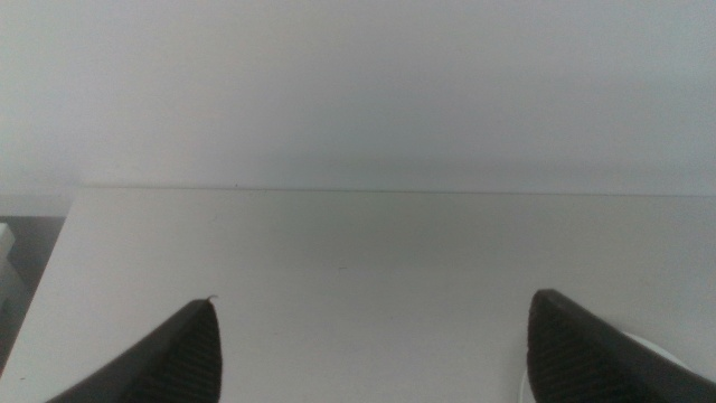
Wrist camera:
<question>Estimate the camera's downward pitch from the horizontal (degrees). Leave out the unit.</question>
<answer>43</answer>
